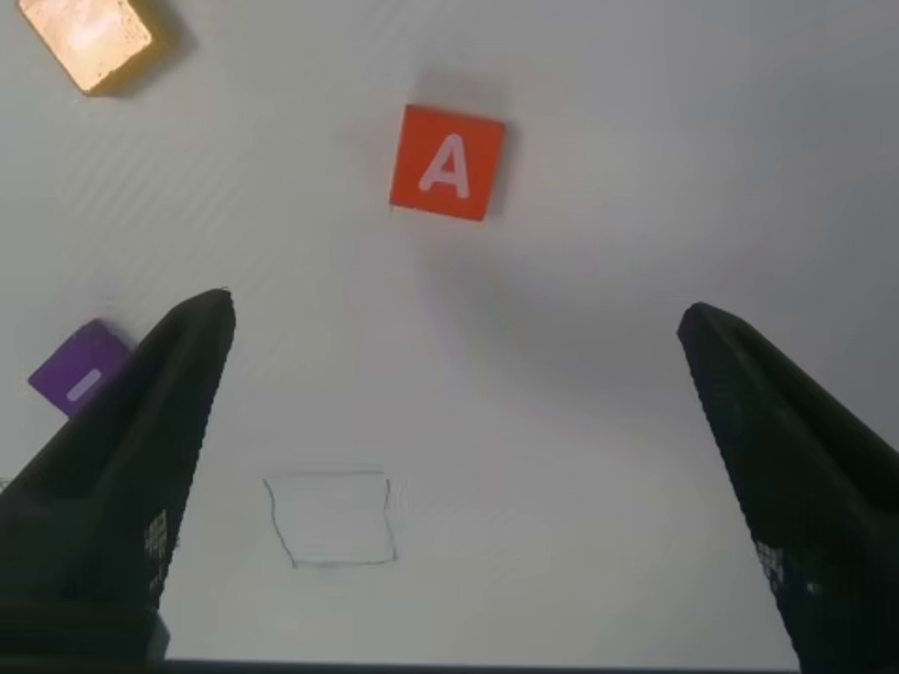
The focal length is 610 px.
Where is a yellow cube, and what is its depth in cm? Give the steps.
Pixel: (103, 34)
Endpoints: (49, 47), (165, 47)
Size in the image = 165 − 49 = 116 px
True size ≈ 3.2 cm
Distance = focal length × true size / size in the image = 610 × 3.2 / 116 = 16.8 cm
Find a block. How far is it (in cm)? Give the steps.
Pixel: (448, 146)
Endpoints: (397, 153), (496, 172)
Size in the image = √((496 − 397)² + (172 − 153)²) = 101 px
True size ≈ 3.0 cm
Distance = focal length × true size / size in the image = 610 × 3.0 / 101 = 18.1 cm
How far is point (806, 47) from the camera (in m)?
0.183
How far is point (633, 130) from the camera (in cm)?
19.3
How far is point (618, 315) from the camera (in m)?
0.217
